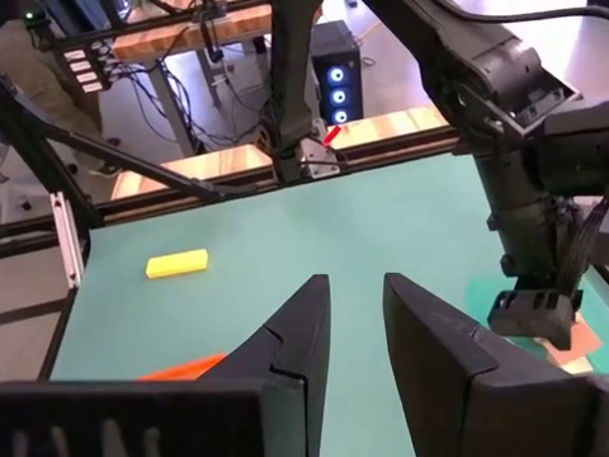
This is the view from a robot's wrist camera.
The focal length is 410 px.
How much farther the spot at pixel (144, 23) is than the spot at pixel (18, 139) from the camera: one thousand ninety-nine millimetres.
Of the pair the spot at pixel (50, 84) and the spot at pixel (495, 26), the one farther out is the spot at pixel (50, 84).
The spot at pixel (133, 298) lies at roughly six hundred twenty-nine millimetres from the camera.
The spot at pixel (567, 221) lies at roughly three hundred eight millimetres from the camera.
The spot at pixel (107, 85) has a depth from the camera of one thousand eight hundred sixteen millimetres.
